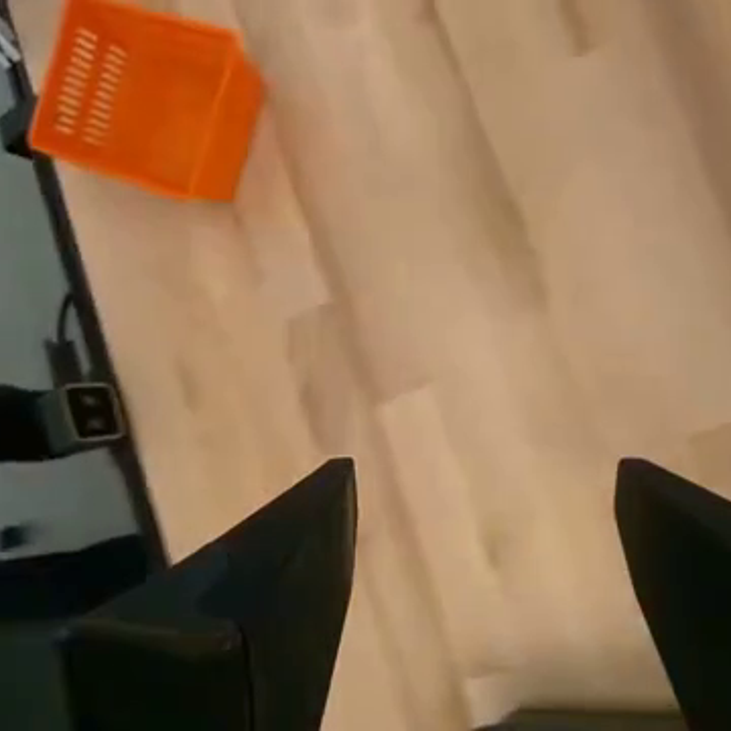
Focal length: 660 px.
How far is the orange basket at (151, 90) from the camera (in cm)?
48.9
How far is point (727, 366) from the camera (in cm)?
38.2
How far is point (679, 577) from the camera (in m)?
0.09
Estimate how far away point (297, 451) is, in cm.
46.8
